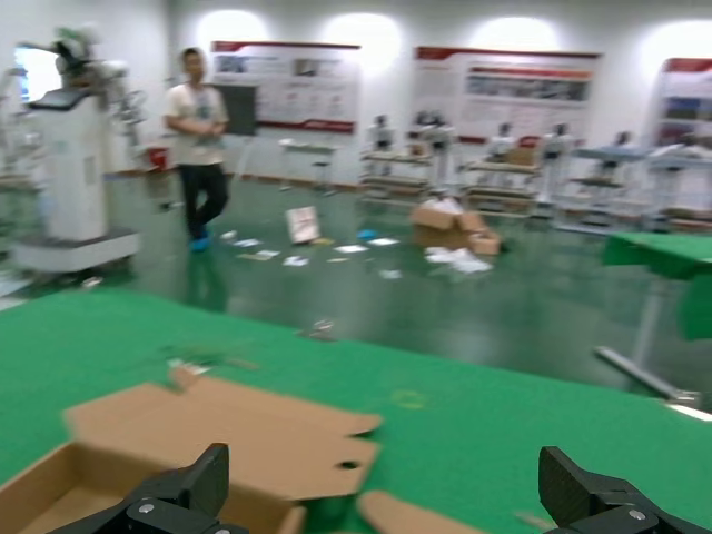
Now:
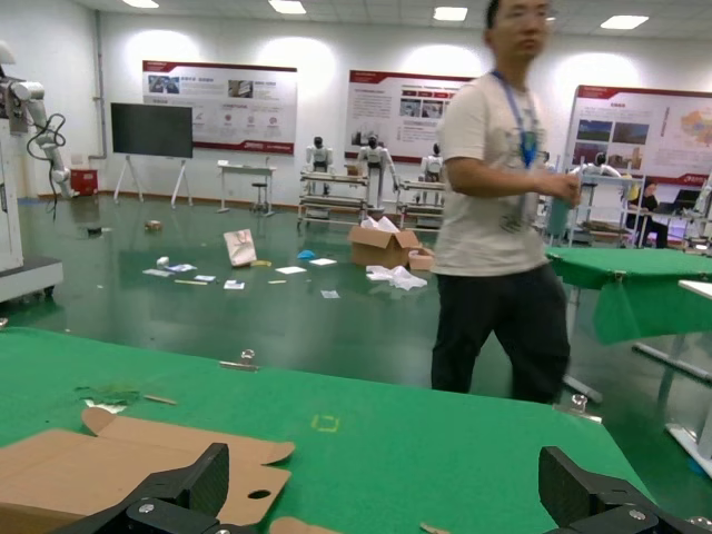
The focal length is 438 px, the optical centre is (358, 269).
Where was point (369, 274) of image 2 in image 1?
[430, 255]
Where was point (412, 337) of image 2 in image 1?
[473, 321]
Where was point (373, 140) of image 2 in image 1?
[437, 119]
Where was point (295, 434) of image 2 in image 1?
[378, 407]
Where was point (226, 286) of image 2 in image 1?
[288, 262]
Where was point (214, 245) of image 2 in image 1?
[276, 222]
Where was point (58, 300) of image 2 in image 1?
[133, 269]
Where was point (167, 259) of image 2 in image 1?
[233, 234]
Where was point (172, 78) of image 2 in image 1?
[240, 57]
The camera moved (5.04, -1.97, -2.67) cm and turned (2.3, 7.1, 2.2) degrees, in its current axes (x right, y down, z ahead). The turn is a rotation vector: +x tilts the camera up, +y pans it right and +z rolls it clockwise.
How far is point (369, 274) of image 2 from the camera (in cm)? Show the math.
In image 1: (430, 255)
Lens distortion: small
Without the rotation = (430, 255) rotated by (-2.3, -7.1, -2.2) degrees = (375, 271)
Shift in x = 375 - 369 = 6 px, too small to triangulate
Depth ~ 424.9 cm
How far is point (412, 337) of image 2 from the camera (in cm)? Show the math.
In image 1: (473, 321)
Lens distortion: small
Without the rotation = (473, 321) rotated by (-2.3, -7.1, -2.2) degrees = (419, 334)
Shift in x = 419 - 412 = 7 px, too small to triangulate
Depth ~ 298.8 cm
